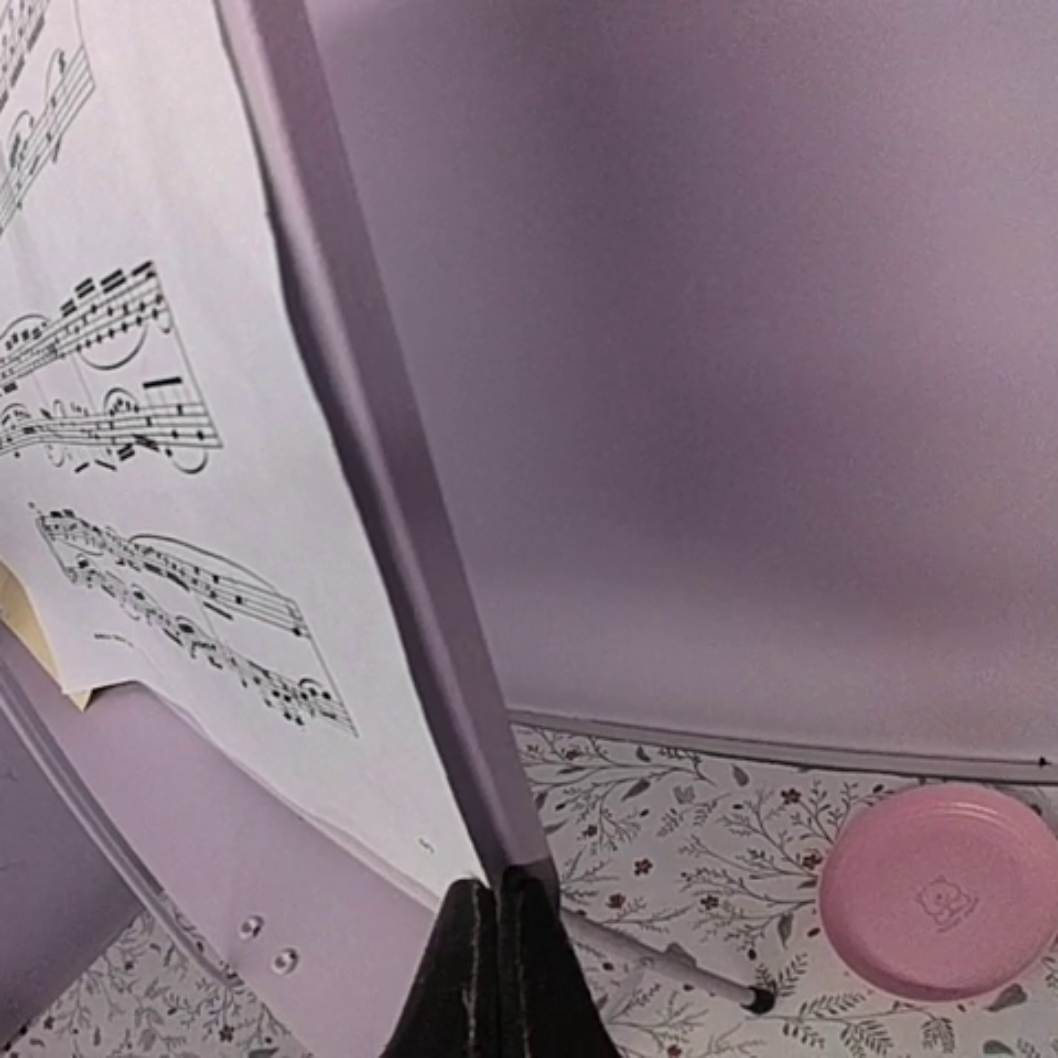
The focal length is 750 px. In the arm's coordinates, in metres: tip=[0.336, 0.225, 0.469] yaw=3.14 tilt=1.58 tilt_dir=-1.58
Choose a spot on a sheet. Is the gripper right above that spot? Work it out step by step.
Sheet: pixel (148, 472)
Spot straight below the gripper: (498, 908)
Gap right in the picture ≈ -0.035 m
Gap up in the picture ≈ 0.041 m
Picture right, in the arm's axes = (cos(yaw), sin(yaw)) = (cos(3.14), sin(3.14)) = (-1.000, 0.002)
Picture up, in the arm's axes = (-sin(yaw), cos(yaw)) = (-0.002, -1.000)
Move = gap right · picture right + gap up · picture up = -0.035 · (-1.000, 0.002) + 0.041 · (-0.002, -1.000) = (0.035, -0.041) m
Target = tip + move = (0.336, 0.225) + (0.035, -0.041) = (0.371, 0.184) m
Length of the move = √(0.035² + (-0.041)²) = 0.054 m
Lined up (within 0.02 m)? 0.054 ≥ 0.02, so no
